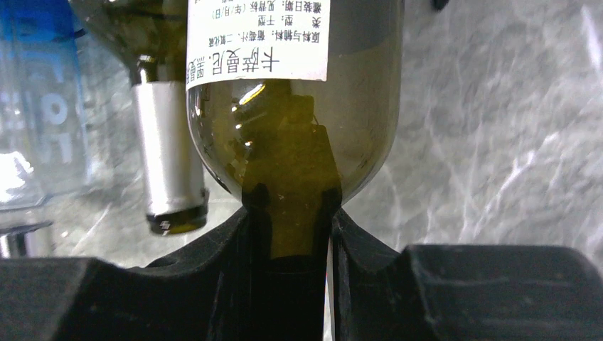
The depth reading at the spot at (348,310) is 7 cm.
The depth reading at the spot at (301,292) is 11 cm.
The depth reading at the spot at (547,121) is 17 cm.
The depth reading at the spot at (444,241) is 18 cm.
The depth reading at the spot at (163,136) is 14 cm.
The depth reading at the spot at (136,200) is 21 cm.
